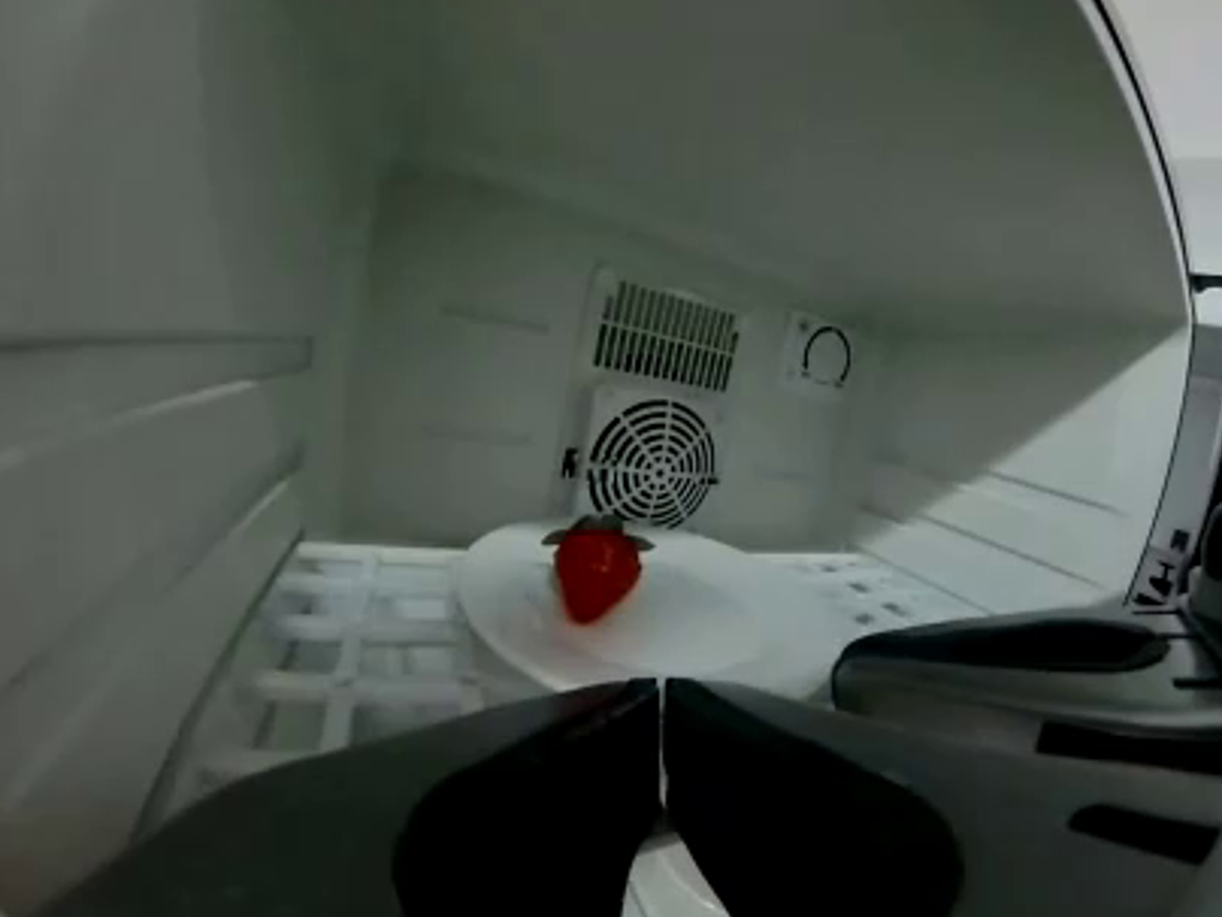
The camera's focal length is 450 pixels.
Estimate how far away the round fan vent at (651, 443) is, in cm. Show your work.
Real span ~ 6.7 cm
Opposite edges: (651, 400), (651, 522)
Apparent span = 522 - 400 = 122 px
Distance = focal length * real span / apparent span = 450 * 6.7 / 122 = 24.7 cm
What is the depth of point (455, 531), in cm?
21.7
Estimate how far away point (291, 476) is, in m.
0.146
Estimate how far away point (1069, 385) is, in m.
0.199
